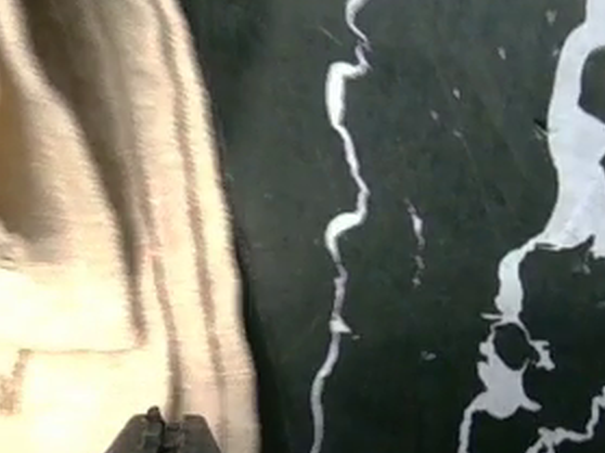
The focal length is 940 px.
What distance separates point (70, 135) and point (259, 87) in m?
0.033

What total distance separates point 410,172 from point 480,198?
0.012m

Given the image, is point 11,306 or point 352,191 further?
point 11,306

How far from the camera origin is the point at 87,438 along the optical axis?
17.4 cm

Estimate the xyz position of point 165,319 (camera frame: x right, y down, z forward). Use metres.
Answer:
(-0.024, 0.017, 0.164)

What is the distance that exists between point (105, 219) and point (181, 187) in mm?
14

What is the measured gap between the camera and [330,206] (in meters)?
0.158

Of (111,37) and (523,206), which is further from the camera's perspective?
(111,37)

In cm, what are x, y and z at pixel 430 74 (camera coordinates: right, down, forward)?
(1.9, -2.2, 14.7)

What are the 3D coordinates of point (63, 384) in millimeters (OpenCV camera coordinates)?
(-46, 31, 177)

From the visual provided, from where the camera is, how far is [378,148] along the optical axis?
15.2 centimetres

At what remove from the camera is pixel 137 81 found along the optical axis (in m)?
0.164

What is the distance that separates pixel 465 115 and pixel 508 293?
0.027 m

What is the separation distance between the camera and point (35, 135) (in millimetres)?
159

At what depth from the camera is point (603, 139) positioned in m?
0.136

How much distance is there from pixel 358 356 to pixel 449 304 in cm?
1.9

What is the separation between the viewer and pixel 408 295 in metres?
0.153

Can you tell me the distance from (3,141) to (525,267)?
8.9 cm

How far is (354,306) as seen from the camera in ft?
0.518

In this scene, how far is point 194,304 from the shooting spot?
0.534 feet
